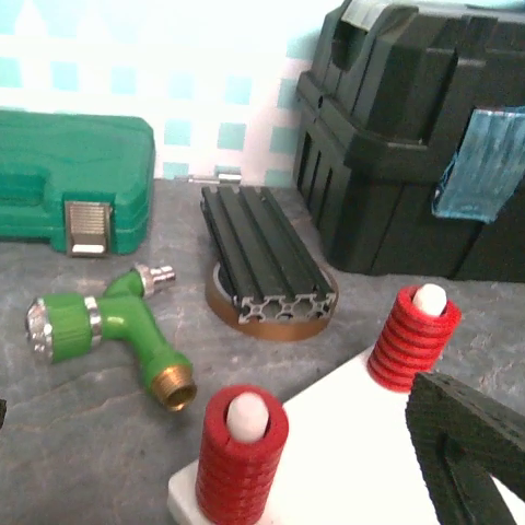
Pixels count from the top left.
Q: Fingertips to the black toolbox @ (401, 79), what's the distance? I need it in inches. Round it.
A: 10 inches
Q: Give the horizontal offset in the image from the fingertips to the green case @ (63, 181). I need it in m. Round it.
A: 0.11 metres left
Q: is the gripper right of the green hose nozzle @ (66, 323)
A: Yes
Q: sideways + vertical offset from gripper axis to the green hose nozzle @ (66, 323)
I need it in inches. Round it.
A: 3 inches left, 2 inches down
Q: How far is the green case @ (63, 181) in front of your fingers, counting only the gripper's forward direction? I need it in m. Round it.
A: 0.25 metres
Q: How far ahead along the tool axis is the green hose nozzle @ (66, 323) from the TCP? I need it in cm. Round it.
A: 12 centimetres
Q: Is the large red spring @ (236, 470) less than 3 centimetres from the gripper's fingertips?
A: No
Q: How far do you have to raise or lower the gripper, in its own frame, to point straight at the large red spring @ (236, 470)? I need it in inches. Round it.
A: 2 inches down
